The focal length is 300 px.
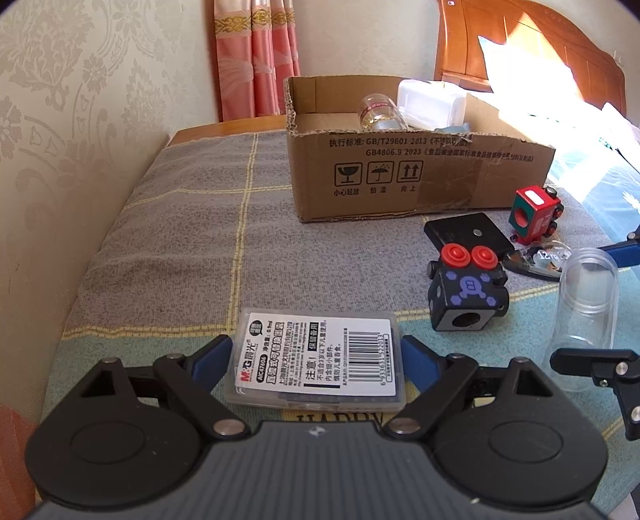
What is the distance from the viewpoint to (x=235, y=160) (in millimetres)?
311

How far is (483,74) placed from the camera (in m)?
1.02

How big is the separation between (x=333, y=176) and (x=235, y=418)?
0.18 metres

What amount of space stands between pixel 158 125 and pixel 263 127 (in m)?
0.17

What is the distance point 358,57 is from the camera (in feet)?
3.73

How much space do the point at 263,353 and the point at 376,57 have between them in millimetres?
1481

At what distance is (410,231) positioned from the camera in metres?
0.23

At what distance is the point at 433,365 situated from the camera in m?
0.11

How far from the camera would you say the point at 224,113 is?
30.31 inches

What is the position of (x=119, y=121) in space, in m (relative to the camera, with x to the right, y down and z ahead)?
(-0.226, -0.170, 0.257)

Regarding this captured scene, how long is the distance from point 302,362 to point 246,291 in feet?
0.24

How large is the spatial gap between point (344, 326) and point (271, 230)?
0.11m

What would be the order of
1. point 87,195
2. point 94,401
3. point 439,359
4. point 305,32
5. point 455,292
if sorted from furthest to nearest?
1. point 305,32
2. point 87,195
3. point 455,292
4. point 439,359
5. point 94,401

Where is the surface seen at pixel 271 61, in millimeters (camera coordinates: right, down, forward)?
(-129, -603, 709)

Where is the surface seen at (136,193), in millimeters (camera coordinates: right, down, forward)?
(-202, -85, 285)

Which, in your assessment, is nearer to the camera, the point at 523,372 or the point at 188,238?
the point at 523,372

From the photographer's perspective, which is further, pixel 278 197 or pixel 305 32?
pixel 305 32

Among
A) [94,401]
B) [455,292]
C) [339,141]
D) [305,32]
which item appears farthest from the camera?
[305,32]

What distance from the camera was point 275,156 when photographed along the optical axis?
0.32 meters

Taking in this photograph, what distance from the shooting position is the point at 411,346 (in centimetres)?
12.7

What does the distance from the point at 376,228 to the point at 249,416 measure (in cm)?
16.7

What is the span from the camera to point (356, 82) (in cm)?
36.3

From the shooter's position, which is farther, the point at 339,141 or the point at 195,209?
the point at 195,209
